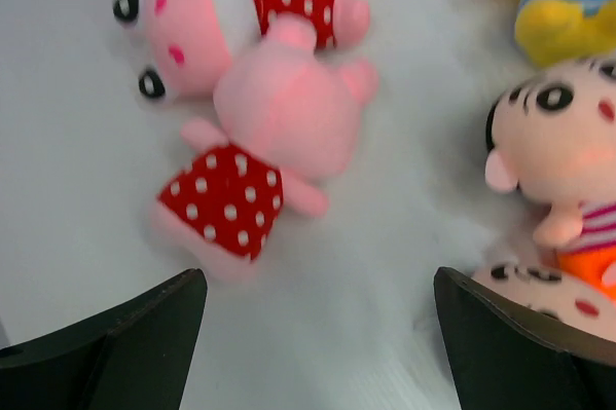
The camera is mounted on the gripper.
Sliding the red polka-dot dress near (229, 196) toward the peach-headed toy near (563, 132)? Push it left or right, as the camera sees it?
right

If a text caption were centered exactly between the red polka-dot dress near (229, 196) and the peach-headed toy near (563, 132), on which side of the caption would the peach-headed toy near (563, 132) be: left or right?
right

